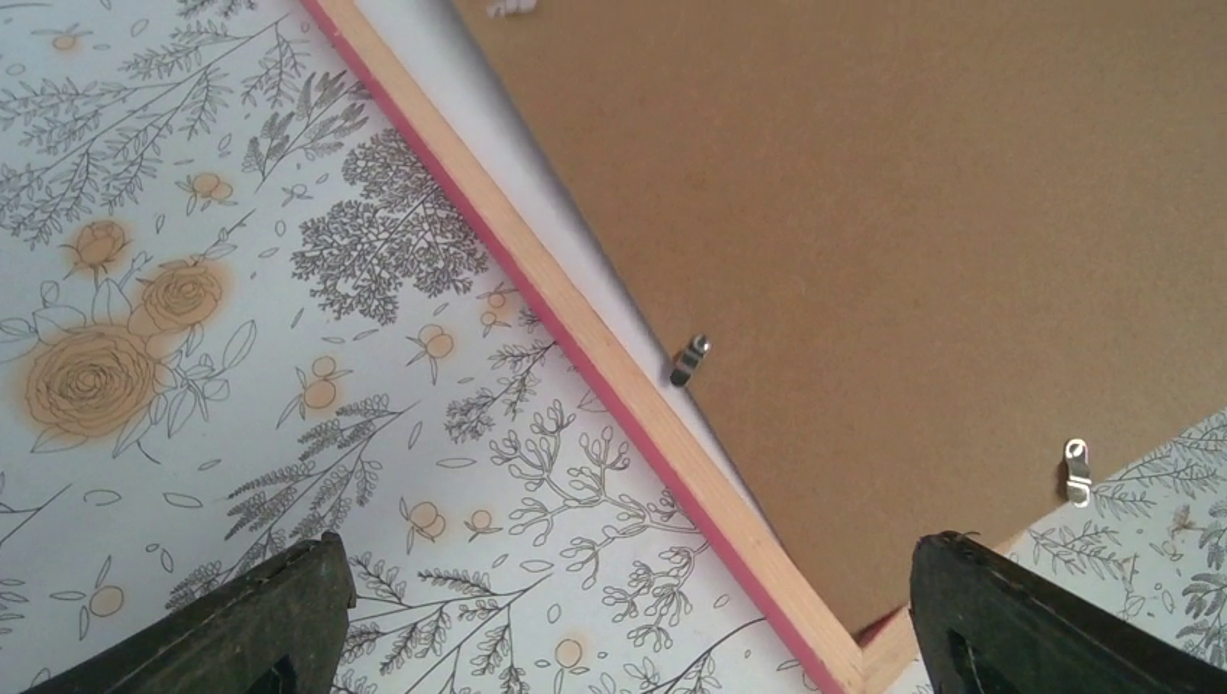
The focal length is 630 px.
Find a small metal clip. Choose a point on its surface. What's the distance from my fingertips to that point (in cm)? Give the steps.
Where the fingertips would meet: pixel (628, 571), depth ≈ 9.5 cm
Small metal clip: pixel (696, 350), depth ≈ 24.3 cm
Forward = object depth − fingertip depth = 24.3 − 9.5 = 14.8 cm
Right of the fingertips ≈ 2.9 cm
Down from the fingertips ≈ -3.2 cm
Total distance = √(forward² + right² + down²) = √(14.8² + 2.9² + (-3.2)²) = 15.4 cm
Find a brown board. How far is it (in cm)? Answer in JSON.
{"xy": [896, 188], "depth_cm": 25.8}
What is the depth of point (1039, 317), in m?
0.24
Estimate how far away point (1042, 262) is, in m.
0.25
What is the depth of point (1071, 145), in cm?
25.8
